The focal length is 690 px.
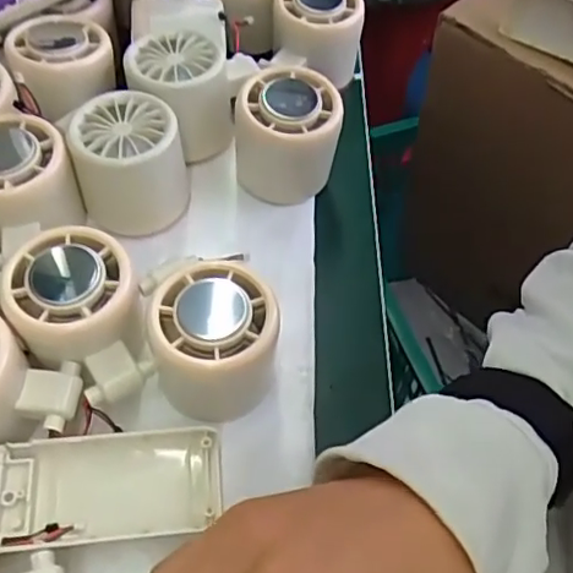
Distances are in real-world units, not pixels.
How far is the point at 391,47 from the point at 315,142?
718 mm

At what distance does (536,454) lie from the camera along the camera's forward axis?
26.0 centimetres

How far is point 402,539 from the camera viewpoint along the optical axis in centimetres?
22.6

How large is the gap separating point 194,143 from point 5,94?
99 mm

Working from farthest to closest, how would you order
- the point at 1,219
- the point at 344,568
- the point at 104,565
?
the point at 1,219, the point at 104,565, the point at 344,568

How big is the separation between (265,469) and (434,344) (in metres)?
0.896

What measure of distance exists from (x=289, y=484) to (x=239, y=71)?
9.17 inches

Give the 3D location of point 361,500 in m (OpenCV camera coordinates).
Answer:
(0.026, 0.073, 0.236)

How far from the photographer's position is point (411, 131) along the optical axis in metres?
0.925

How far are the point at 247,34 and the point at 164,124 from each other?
5.38 inches

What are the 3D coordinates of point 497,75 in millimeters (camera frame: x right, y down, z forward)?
(171, -171, 556)

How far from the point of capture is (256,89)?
37.0cm

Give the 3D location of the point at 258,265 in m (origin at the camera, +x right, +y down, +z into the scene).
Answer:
(-0.015, -0.011, 0.371)

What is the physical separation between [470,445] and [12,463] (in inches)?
7.22

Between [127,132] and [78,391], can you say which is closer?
[78,391]

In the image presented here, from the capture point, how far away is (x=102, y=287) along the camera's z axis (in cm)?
29.8

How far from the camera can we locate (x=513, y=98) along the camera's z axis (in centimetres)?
56.6

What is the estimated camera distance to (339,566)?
0.700ft

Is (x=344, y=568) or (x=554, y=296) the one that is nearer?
(x=344, y=568)

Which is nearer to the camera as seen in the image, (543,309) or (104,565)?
(104,565)

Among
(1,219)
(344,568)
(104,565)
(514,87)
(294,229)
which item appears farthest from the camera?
(514,87)

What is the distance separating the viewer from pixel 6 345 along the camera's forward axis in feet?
0.939

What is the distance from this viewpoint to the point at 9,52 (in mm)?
371
